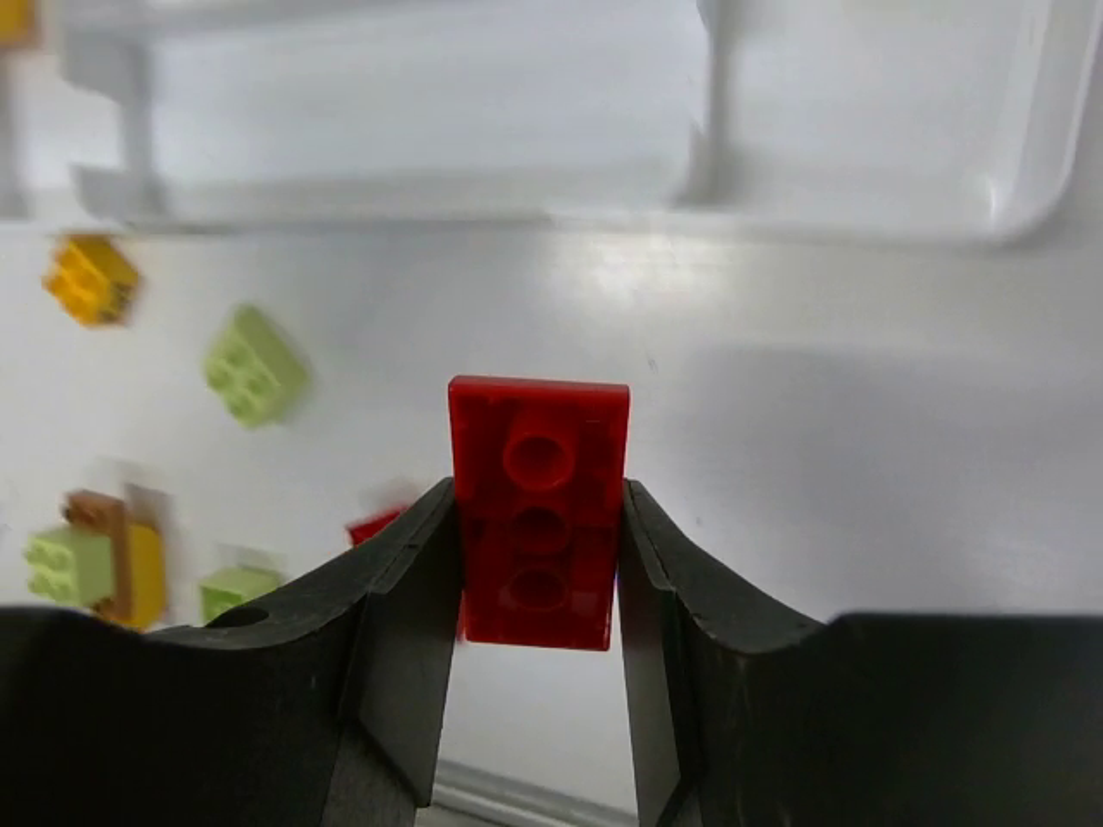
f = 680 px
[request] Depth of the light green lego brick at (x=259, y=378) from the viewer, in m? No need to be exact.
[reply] Roughly 0.29 m from the viewpoint.
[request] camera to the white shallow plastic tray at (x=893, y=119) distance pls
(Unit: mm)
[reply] That's 206 mm.
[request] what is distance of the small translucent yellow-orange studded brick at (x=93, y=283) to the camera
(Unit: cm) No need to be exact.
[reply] Its depth is about 32 cm.
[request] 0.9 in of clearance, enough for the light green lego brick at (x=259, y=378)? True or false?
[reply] false
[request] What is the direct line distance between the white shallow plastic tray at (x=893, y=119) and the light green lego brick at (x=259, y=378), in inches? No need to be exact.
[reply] About 10 in, straight-line.
